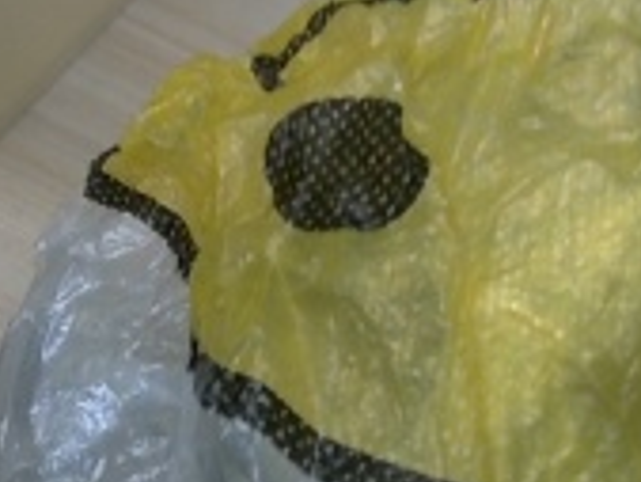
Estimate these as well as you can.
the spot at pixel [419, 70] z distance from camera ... 7.9 cm.
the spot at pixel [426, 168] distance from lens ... 7.2 cm.
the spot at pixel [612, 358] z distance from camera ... 6.8 cm.
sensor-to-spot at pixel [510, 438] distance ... 6.5 cm.
